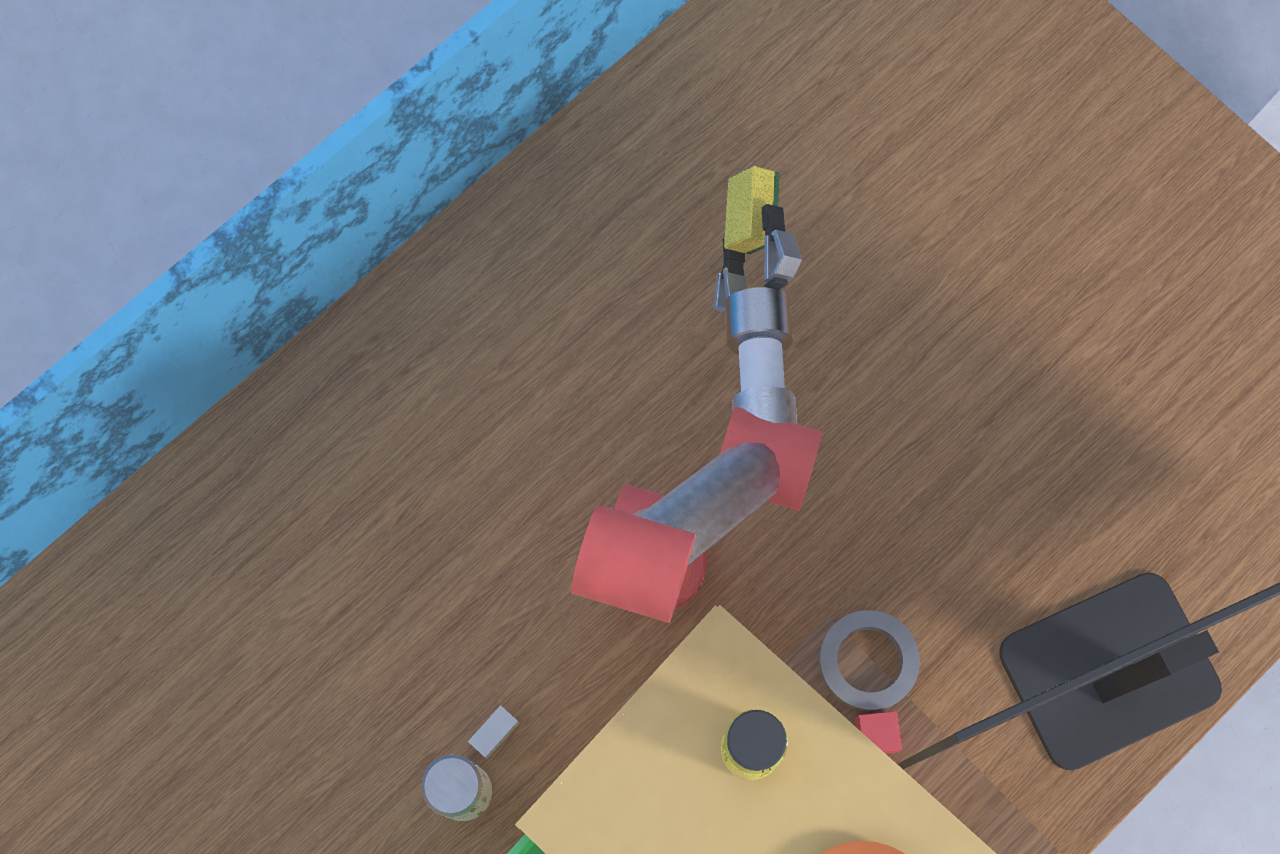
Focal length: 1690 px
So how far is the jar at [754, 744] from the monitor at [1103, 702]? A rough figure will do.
0.5 meters
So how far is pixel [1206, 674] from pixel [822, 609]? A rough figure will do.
0.4 meters
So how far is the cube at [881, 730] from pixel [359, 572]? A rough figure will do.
0.6 meters
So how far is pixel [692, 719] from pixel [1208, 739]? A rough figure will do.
1.2 meters
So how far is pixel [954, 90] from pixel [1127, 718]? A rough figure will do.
0.8 meters
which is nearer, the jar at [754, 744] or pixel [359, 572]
the jar at [754, 744]
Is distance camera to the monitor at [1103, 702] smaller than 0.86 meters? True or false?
false
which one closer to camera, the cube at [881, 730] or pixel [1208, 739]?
the cube at [881, 730]
